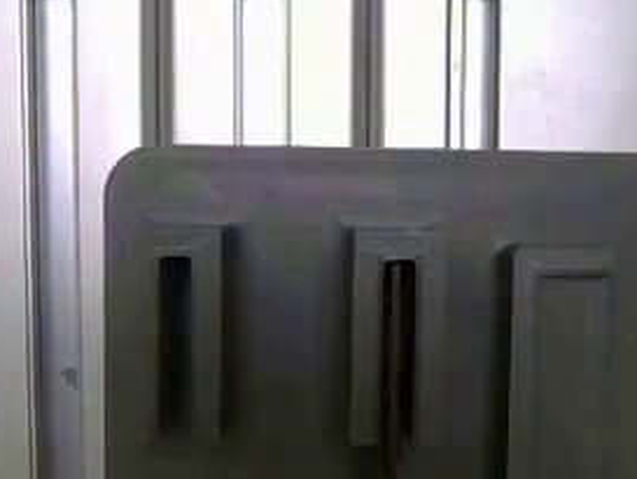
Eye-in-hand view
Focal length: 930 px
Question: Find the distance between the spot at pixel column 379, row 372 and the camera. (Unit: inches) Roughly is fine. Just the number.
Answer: 6

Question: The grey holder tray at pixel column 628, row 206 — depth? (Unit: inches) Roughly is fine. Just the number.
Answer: 7

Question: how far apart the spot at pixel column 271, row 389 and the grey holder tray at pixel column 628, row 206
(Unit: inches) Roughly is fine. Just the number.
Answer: 3

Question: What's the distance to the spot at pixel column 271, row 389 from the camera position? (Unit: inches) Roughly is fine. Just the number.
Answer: 7

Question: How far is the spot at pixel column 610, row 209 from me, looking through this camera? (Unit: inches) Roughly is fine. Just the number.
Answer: 7

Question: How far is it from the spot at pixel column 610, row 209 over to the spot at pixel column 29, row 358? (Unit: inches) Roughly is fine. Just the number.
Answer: 4

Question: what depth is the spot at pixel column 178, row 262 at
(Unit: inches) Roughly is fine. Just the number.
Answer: 6

